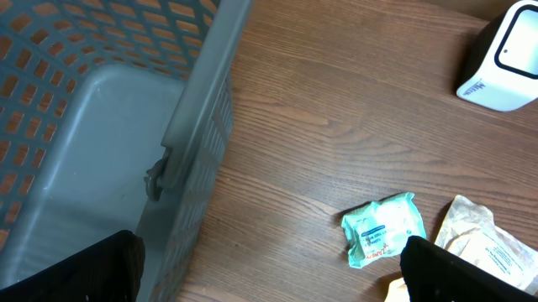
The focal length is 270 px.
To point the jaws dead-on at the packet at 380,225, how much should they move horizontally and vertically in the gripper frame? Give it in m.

Right by 0.149 meters, then down by 0.178 meters.

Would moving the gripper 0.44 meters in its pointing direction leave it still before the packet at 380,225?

No.

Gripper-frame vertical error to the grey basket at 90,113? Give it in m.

Down by 0.051 meters.

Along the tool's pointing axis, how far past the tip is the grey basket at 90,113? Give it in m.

0.306 meters.

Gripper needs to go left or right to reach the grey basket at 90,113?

Left.

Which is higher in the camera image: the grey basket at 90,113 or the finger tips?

The grey basket at 90,113.

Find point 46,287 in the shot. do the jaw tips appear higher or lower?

Higher.

